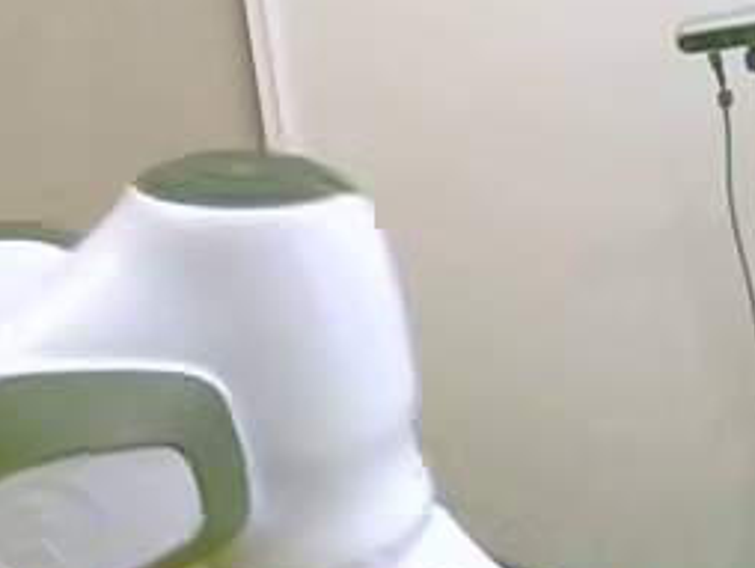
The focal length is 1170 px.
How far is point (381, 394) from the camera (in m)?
0.39
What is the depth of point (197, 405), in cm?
35.7
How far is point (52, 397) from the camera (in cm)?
34.4
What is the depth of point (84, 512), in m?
0.35
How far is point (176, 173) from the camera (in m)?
0.37
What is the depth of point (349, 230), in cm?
37.6
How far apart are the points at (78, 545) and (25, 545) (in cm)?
1.6
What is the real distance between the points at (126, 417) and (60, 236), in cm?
15.1
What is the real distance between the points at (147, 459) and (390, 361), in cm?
9.1
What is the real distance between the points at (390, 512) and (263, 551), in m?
0.05
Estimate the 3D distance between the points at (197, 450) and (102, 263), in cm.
6.5
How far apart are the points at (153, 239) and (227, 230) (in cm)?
2.3
